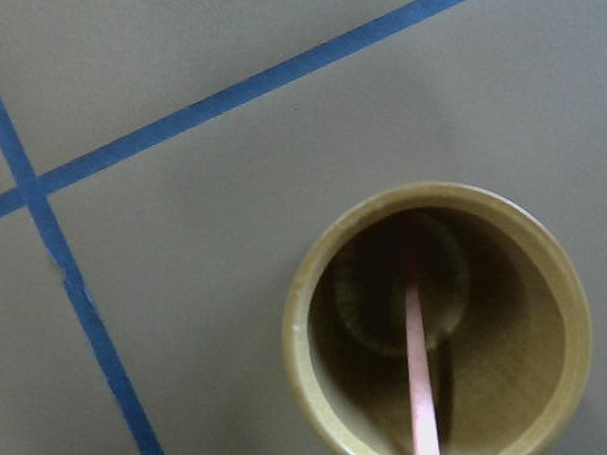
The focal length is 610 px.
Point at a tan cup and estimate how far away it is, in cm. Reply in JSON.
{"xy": [508, 334], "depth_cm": 22.0}
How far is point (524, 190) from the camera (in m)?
0.290
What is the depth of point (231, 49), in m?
0.290
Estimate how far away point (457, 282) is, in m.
0.281
